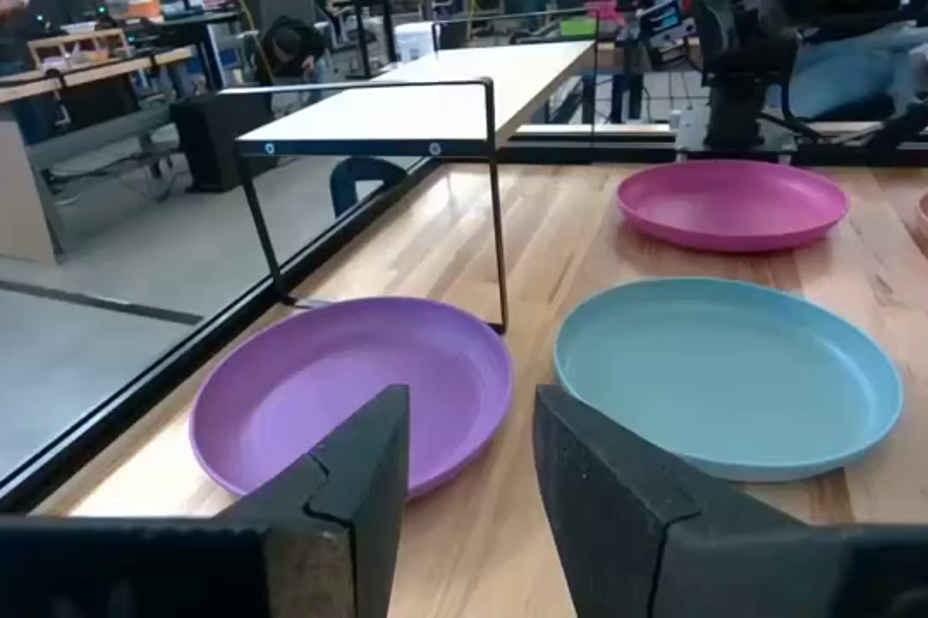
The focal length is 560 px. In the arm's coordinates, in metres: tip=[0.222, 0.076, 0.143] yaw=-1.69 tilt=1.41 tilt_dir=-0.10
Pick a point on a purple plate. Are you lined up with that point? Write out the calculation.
Purple plate: at (358, 345)
Spot straight below the gripper: below the picture
Offset right in the picture ~ -0.081 m
Offset up in the picture ~ 0.259 m
Picture right, in the arm's axes = (cos(yaw), sin(yaw)) = (cos(-1.69), sin(-1.69)) = (-0.119, -0.993)
Picture up, in the arm's axes = (-sin(yaw), cos(yaw)) = (0.993, -0.119)
Move = offset right * picture right + offset up * picture up = -0.081 * (-0.119, -0.993) + 0.259 * (0.993, -0.119) = (0.267, 0.050) m
Target = tip + move = (0.222, 0.076) + (0.267, 0.050) = (0.489, 0.126) m
Length of the move = sqrt(0.267**2 + 0.050**2) = 0.272 m
Lined up (within 0.02 m)? 0.272 >= 0.02, so no
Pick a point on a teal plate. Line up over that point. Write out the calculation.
Teal plate: at (717, 363)
Spot straight below the gripper: below the picture
Offset right in the picture ~ 0.155 m
Offset up in the picture ~ 0.207 m
Picture right, in the arm's axes = (cos(yaw), sin(yaw)) = (cos(-1.69), sin(-1.69)) = (-0.119, -0.993)
Picture up, in the arm's axes = (-sin(yaw), cos(yaw)) = (0.993, -0.119)
Move = offset right * picture right + offset up * picture up = 0.155 * (-0.119, -0.993) + 0.207 * (0.993, -0.119) = (0.187, -0.179) m
Target = tip + move = (0.222, 0.076) + (0.187, -0.179) = (0.409, -0.103) m
Length of the move = sqrt(0.187**2 + (-0.179)**2) = 0.259 m
Lined up already (within 0.02 m)? 0.259 >= 0.02, so no
